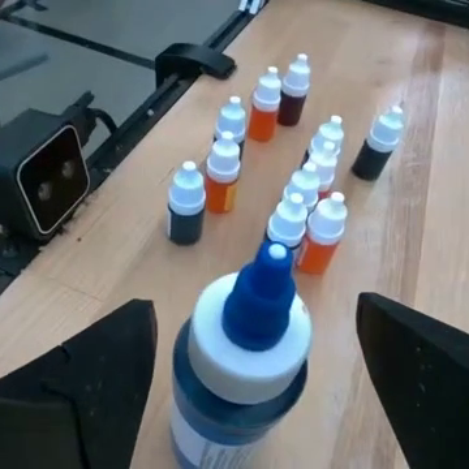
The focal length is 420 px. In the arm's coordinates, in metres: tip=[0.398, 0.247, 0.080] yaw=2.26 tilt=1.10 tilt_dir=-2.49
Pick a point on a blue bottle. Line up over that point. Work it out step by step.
Blue bottle: pixel (240, 358)
Spot straight below the gripper: (231, 422)
Error right in the image ≈ -0.007 m, ignoring height (the point only appears right of the landing spot because of the viewpoint)
Error up in the image ≈ -0.021 m, ignoring height (the point only appears above the landing spot because of the viewpoint)
Image right, in the arm's axes = (cos(yaw), sin(yaw)) = (cos(2.26), sin(2.26)) = (-0.636, 0.772)
Image up, in the arm's axes = (-sin(yaw), cos(yaw)) = (-0.772, -0.636)
Move = error right × image right + error up × image up = -0.007 × (-0.636, 0.772) + (-0.021) × (-0.772, -0.636) = (0.021, 0.008) m
Target = tip + move = (0.398, 0.247) + (0.021, 0.008) = (0.419, 0.255) m
Distance to move = √(0.021² + 0.008²) = 0.022 m
Already lined up (within 0.02 m)? 0.022 ≥ 0.02, so no
